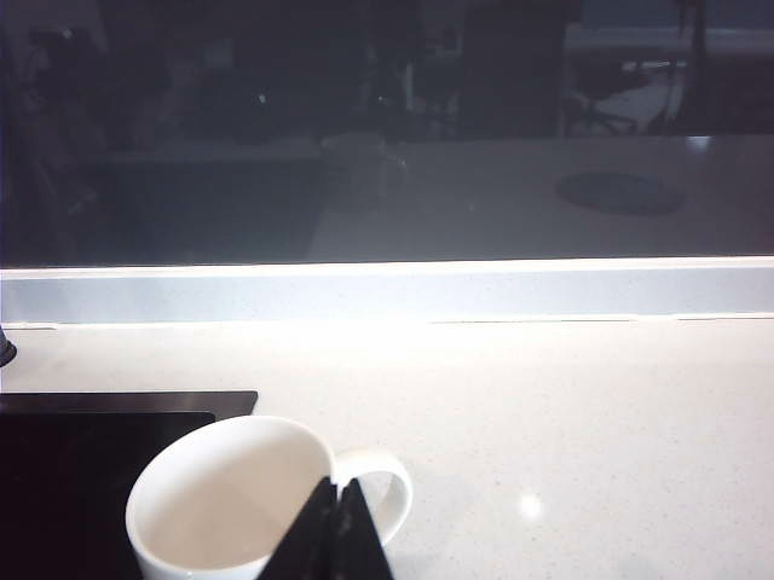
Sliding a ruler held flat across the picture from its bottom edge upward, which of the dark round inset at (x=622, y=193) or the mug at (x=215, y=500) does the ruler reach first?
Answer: the mug
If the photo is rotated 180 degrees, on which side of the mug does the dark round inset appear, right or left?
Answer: left
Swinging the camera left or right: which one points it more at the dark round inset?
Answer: right
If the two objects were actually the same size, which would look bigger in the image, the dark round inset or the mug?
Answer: the mug
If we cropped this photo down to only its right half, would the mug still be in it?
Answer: no
